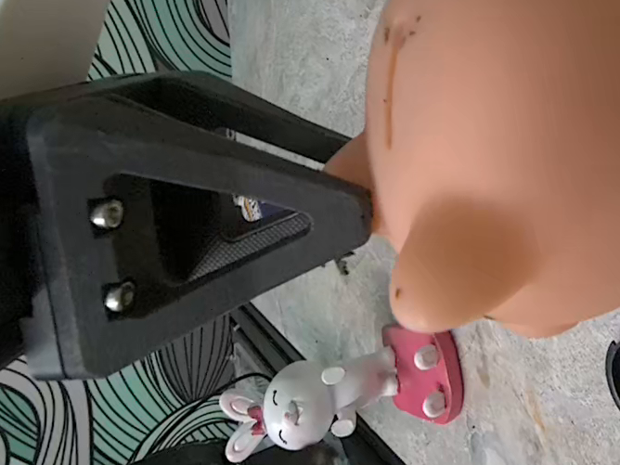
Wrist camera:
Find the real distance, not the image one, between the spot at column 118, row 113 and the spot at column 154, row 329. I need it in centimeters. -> 5.5
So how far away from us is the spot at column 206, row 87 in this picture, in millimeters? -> 235
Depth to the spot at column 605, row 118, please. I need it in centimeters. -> 13.7
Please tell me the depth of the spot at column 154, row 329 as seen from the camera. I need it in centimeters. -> 20.3
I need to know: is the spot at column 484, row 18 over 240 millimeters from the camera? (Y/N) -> N
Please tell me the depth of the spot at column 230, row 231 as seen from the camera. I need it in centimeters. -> 20.9
